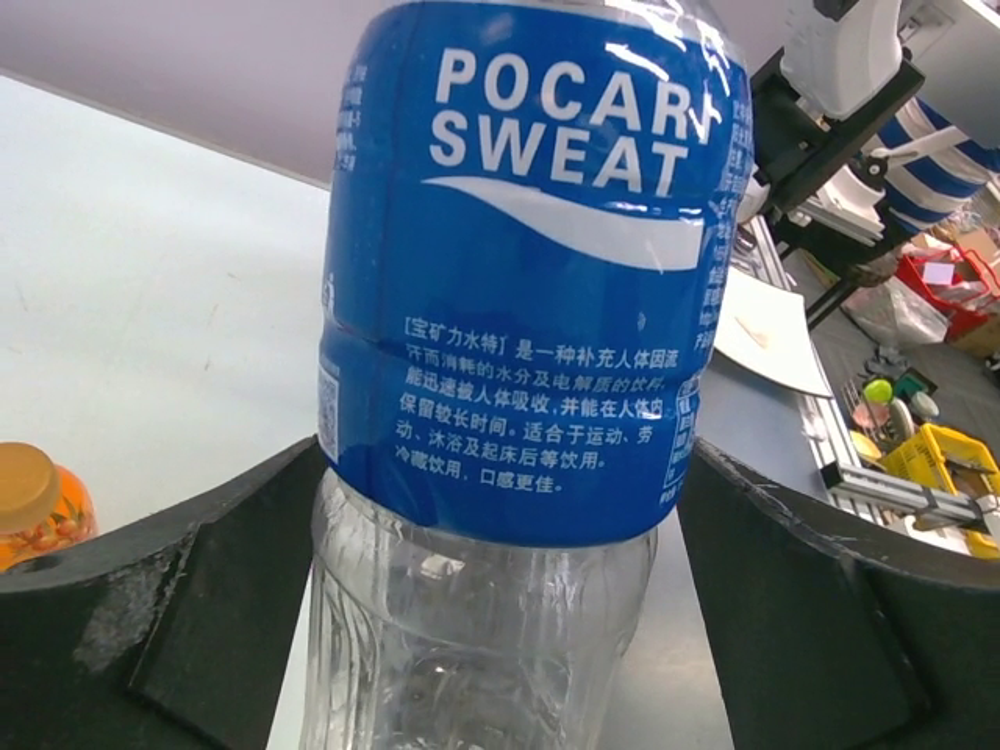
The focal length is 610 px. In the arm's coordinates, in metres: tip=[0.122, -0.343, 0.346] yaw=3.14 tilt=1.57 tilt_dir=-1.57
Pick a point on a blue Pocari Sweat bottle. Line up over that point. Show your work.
Blue Pocari Sweat bottle: pixel (542, 157)
Going straight down, the gripper lands at: (497, 452)
Offset right in the image ≈ -0.029 m, after correcting for the viewing angle (in raw pixels, the point is right of the landing spot)
Offset up in the image ≈ -0.017 m, after correcting for the viewing angle (in raw pixels, the point is above the landing spot)
Image right, in the arm's axes = (cos(yaw), sin(yaw)) = (cos(3.14), sin(3.14)) = (-1.000, 0.002)
Image up, in the arm's axes = (-sin(yaw), cos(yaw)) = (-0.002, -1.000)
Move = offset right × image right + offset up × image up = -0.029 × (-1.000, 0.002) + (-0.017) × (-0.002, -1.000) = (0.029, 0.017) m
Target = tip + move = (0.122, -0.343) + (0.029, 0.017) = (0.151, -0.326) m
Length of the move = √(0.029² + 0.017²) = 0.034 m
Lined up before moving (within 0.02 m)? 0.034 ≥ 0.02, so no
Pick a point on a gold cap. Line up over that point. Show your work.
Gold cap: pixel (28, 475)
Going straight down, the gripper lands at: (497, 452)
Offset right in the image ≈ -0.161 m
Offset up in the image ≈ 0.072 m, after correcting for the viewing angle (in raw pixels, the point is below the landing spot)
Image right, in the arm's axes = (cos(yaw), sin(yaw)) = (cos(3.14), sin(3.14)) = (-1.000, 0.002)
Image up, in the arm's axes = (-sin(yaw), cos(yaw)) = (-0.002, -1.000)
Move = offset right × image right + offset up × image up = -0.161 × (-1.000, 0.002) + 0.072 × (-0.002, -1.000) = (0.161, -0.072) m
Target = tip + move = (0.122, -0.343) + (0.161, -0.072) = (0.283, -0.415) m
Length of the move = √(0.161² + (-0.072)²) = 0.176 m
Lined up before moving (within 0.02 m)? 0.176 ≥ 0.02, so no
